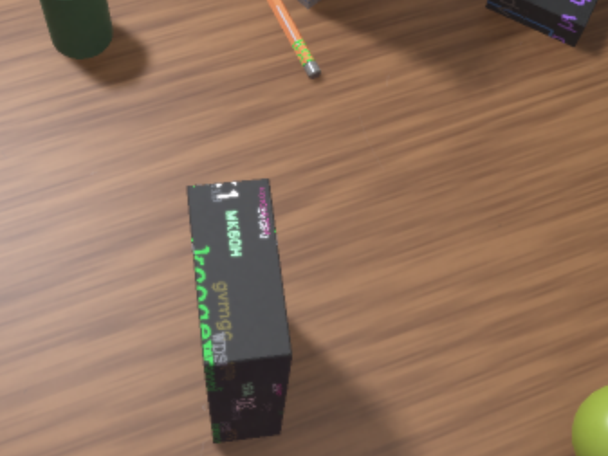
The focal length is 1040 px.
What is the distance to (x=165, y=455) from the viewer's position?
60.1 centimetres

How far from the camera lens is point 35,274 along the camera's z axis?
63.9cm

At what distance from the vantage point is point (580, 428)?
58.2 cm

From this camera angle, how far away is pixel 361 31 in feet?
2.362

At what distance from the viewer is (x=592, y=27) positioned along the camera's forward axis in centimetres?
73.2

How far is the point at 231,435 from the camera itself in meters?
0.590
